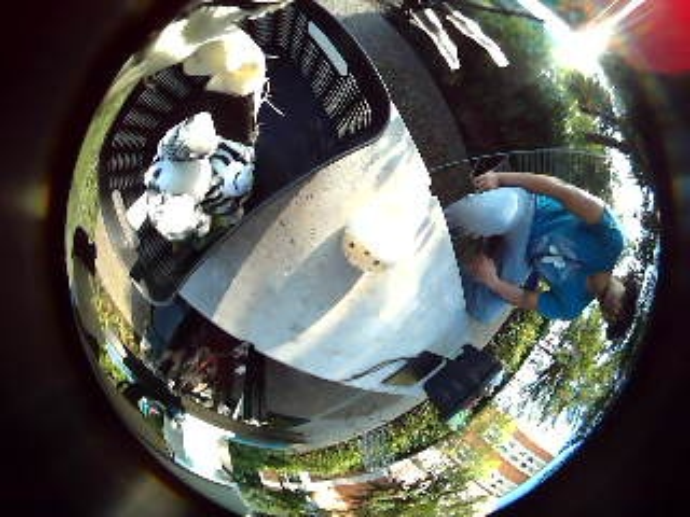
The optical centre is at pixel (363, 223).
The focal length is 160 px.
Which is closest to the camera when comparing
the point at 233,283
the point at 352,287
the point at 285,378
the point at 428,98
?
the point at 233,283

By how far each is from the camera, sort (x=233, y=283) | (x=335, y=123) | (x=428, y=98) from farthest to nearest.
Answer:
1. (x=428, y=98)
2. (x=233, y=283)
3. (x=335, y=123)

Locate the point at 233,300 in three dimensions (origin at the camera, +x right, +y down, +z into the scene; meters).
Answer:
(-0.252, 0.123, 0.258)

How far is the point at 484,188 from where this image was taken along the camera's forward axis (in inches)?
19.85

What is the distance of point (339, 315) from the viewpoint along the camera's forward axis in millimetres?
359

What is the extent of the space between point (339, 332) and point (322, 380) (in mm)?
1318

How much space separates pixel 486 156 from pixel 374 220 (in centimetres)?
99.6

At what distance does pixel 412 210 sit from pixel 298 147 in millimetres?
268

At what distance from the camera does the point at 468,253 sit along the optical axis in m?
1.19

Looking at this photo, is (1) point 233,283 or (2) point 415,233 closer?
(1) point 233,283

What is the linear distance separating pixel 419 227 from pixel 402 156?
17.0 cm

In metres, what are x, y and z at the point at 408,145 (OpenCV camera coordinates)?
(0.104, -0.201, 0.311)

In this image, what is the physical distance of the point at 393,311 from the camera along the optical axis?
424 millimetres

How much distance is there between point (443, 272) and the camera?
470 mm

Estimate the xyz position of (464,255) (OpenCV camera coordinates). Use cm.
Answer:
(88.9, 14.1, 123.0)

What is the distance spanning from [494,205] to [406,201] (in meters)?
0.31

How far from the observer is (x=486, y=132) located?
0.84 m

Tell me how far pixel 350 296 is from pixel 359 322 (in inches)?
3.63

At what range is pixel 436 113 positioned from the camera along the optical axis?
84.8 cm

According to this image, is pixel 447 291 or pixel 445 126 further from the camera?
pixel 445 126

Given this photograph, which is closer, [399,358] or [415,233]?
[415,233]

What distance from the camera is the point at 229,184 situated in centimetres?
13.8

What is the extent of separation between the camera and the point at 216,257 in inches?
8.90
